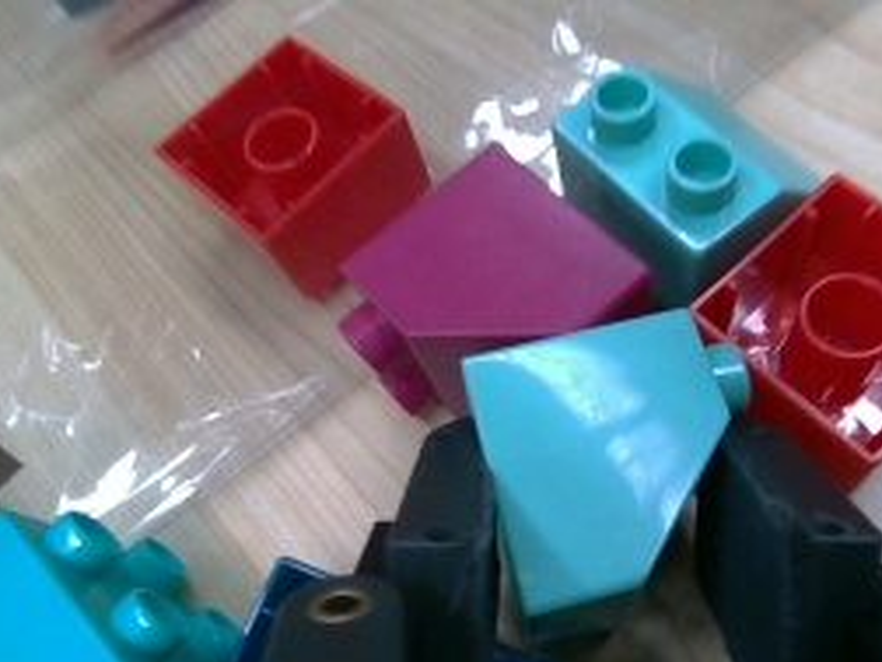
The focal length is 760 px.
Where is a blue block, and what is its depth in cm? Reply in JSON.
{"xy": [680, 180], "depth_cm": 9.8}
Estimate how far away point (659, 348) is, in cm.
8.2
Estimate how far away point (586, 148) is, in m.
0.107
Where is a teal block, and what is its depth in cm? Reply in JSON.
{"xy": [603, 404], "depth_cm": 8.0}
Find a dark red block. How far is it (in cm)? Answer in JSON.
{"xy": [491, 271], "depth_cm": 10.0}
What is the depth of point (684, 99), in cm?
11.0
